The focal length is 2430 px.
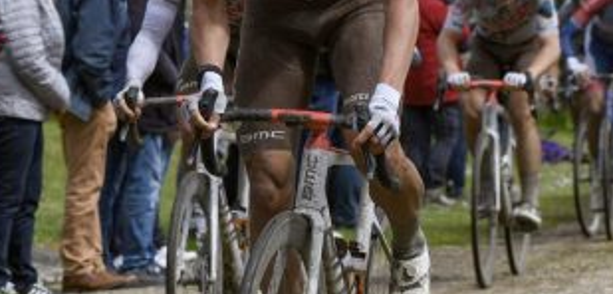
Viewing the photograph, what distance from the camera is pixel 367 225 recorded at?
8535 mm

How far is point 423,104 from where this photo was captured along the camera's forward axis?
2038 centimetres

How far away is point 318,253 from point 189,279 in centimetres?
313

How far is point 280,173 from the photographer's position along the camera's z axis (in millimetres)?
8576

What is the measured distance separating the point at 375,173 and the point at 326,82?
23.0 feet

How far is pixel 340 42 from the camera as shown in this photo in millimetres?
8939

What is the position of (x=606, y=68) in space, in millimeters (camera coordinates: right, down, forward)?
(2426, -636, 19746)

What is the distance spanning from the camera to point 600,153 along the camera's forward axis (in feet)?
60.1

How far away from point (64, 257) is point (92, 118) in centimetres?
84

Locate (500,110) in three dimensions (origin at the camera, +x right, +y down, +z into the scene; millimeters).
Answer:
(1249, -236, 15654)

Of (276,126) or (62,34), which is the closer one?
(276,126)

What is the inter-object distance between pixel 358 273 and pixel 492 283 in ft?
23.0

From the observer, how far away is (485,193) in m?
15.4

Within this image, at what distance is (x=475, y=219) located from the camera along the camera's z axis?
49.2 ft

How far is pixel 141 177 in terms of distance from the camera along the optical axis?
14.9 meters

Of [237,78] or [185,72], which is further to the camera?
[185,72]

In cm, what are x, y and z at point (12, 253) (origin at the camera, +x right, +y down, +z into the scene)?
(-168, 61, 1384)

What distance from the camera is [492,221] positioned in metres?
15.4

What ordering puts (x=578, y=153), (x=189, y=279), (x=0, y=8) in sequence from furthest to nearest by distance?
(x=578, y=153) > (x=0, y=8) > (x=189, y=279)

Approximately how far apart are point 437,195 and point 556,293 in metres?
7.01

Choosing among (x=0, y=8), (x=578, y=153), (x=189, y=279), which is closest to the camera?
(x=189, y=279)

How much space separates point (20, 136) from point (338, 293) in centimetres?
584

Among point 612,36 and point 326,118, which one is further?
point 612,36
